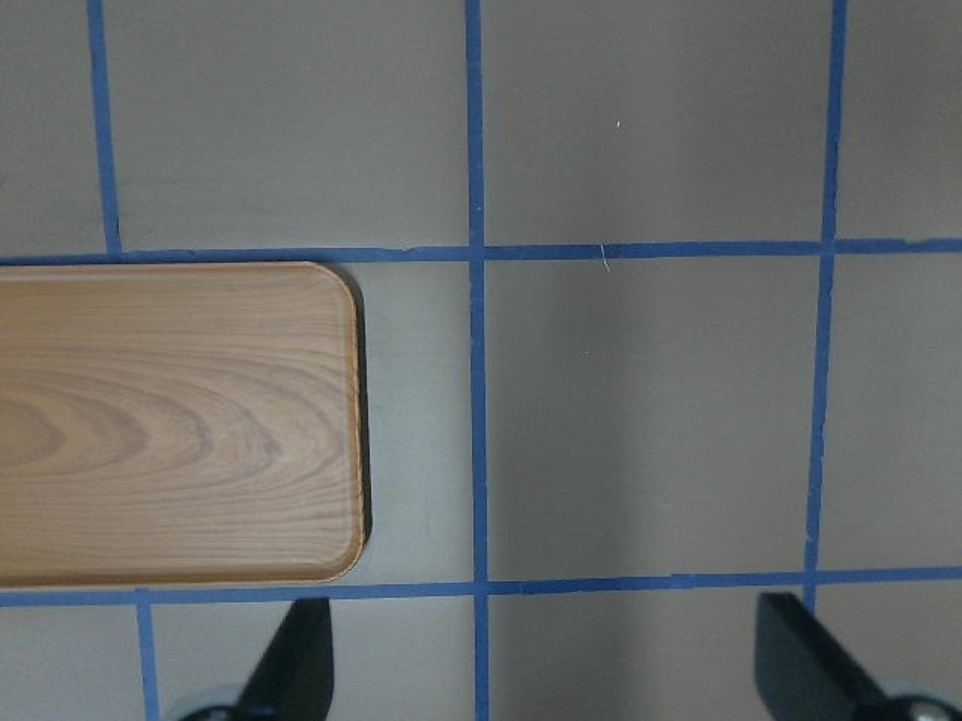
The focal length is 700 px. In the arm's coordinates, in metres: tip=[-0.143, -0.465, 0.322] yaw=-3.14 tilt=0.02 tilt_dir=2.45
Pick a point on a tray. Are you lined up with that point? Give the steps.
Tray: pixel (182, 398)
Where the gripper would land: (495, 388)
Gap right in the image ≈ -0.215 m
Gap up in the image ≈ -0.004 m
Image right, in the arm's axes = (cos(yaw), sin(yaw)) = (cos(-3.14), sin(-3.14)) = (-1.000, -0.002)
Image up, in the arm's axes = (-sin(yaw), cos(yaw)) = (0.002, -1.000)
Move = gap right · image right + gap up · image up = -0.215 · (-1.000, -0.002) + (-0.004) · (0.002, -1.000) = (0.215, 0.004) m
Goal = tip + move = (-0.143, -0.465) + (0.215, 0.004) = (0.072, -0.461) m
Length of the move = √(0.215² + 0.004²) = 0.215 m
Lined up (within 0.02 m)? 0.215 ≥ 0.02, so no
